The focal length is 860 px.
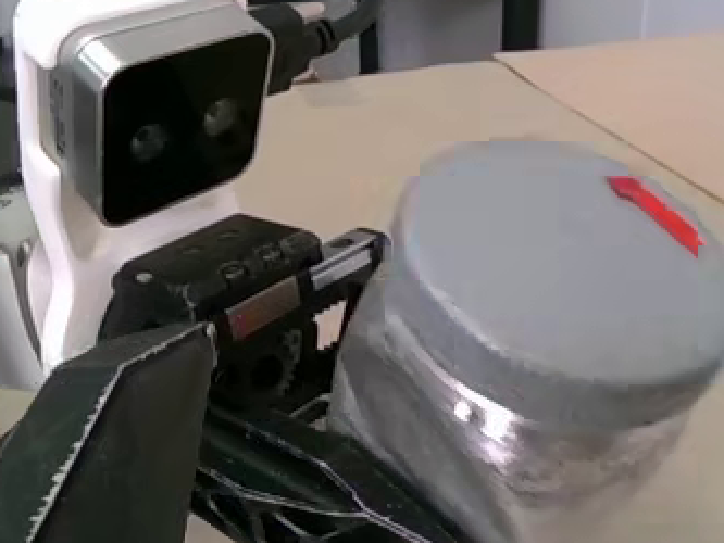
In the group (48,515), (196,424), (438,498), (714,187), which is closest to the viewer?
(48,515)

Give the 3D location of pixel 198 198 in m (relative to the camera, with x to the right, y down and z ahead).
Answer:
(-0.036, -0.017, 0.196)

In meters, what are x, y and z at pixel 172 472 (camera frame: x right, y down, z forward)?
(-0.019, 0.020, 0.088)

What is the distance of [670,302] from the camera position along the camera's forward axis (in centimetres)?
11.4

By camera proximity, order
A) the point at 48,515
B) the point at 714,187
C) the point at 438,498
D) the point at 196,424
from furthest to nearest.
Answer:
the point at 714,187
the point at 438,498
the point at 196,424
the point at 48,515

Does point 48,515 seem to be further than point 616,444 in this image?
No

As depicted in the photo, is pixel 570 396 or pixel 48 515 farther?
pixel 570 396

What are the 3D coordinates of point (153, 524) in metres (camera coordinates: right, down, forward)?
(-0.019, 0.024, 0.081)

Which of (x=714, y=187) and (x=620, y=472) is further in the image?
(x=714, y=187)

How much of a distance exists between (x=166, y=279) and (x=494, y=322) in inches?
3.39

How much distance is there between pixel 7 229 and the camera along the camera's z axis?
25.0 cm

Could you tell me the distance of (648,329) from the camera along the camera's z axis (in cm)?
11.0

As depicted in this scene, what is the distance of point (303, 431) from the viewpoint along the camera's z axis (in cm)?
15.7

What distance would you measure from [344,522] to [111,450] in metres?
0.076

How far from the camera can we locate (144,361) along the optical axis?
0.083 meters

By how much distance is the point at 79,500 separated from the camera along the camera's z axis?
66mm

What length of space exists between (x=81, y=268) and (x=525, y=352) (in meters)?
0.111

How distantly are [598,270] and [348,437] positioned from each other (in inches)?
2.29

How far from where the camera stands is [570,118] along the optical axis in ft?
2.156

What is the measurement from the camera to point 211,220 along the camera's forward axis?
203 millimetres

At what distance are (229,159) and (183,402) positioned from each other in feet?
0.342

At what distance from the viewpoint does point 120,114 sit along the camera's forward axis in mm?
159

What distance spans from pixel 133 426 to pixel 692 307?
75mm
